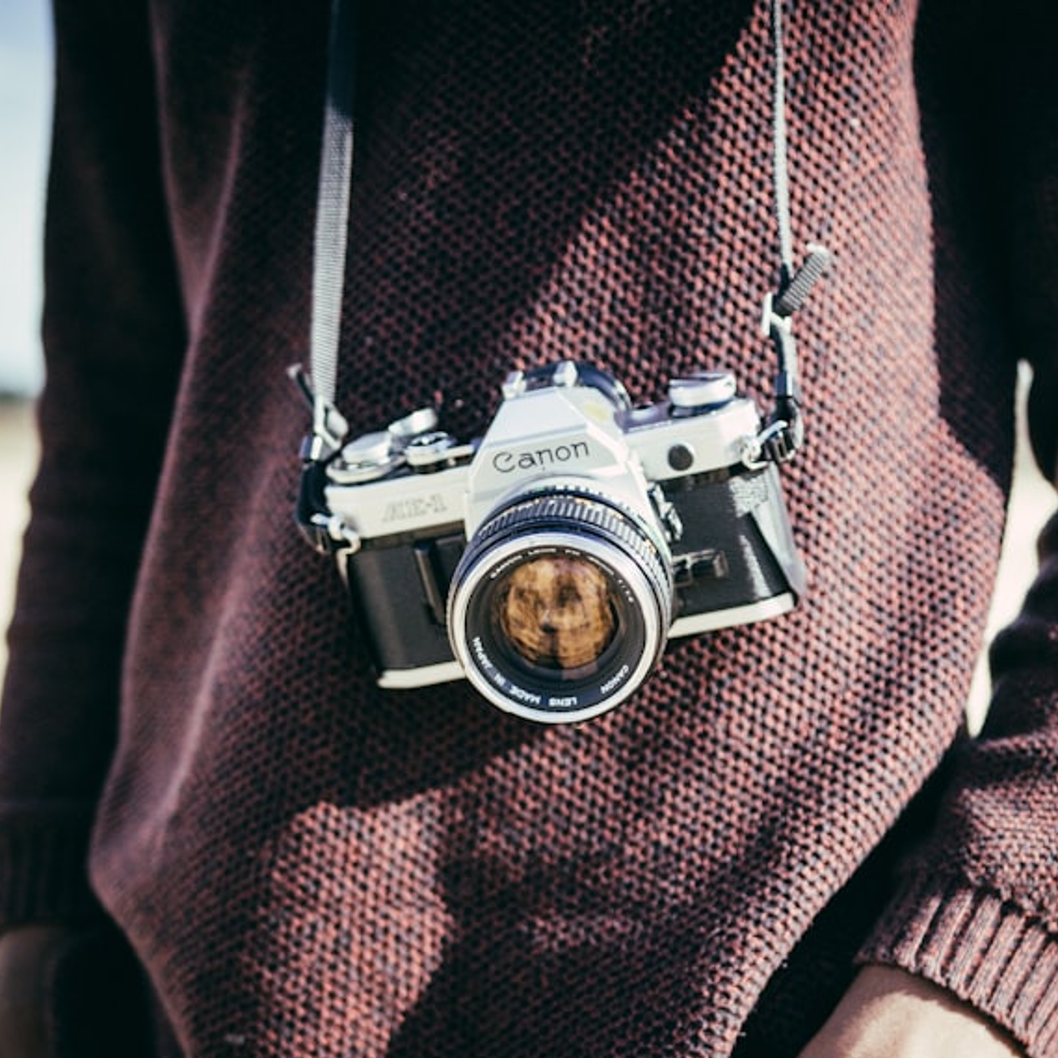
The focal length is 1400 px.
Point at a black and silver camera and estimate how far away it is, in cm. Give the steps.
Location: (560, 538)
Endpoints: (341, 571), (783, 501)
Size in the image = sqrt((783 - 341)**2 + (571 - 501)**2) = 448 px
True size ~ 13.6 cm
Depth = focal length * true size / size in the image = 1400 * 13.6 / 448 = 42.5 cm
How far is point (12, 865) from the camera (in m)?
0.54
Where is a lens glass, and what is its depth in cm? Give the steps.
Location: (556, 612)
Endpoints: (508, 577), (608, 648)
Size in the image = sqrt((608 - 508)**2 + (648 - 577)**2) = 123 px
True size ~ 3.7 cm
Depth = focal length * true size / size in the image = 1400 * 3.7 / 123 = 42.1 cm
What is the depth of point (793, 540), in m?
0.44
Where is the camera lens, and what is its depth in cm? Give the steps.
Location: (560, 605)
Endpoints: (506, 709), (612, 504)
Size in the image = sqrt((612 - 506)**2 + (709 - 504)**2) = 231 px
True size ~ 6.8 cm
Depth = focal length * true size / size in the image = 1400 * 6.8 / 231 = 41.2 cm
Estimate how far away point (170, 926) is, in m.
0.46
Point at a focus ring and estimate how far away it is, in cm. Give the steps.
Location: (577, 523)
Endpoints: (491, 515), (668, 562)
Size in the image = sqrt((668 - 491)**2 + (562 - 515)**2) = 183 px
True size ~ 5.4 cm
Depth = focal length * true size / size in the image = 1400 * 5.4 / 183 = 41.3 cm
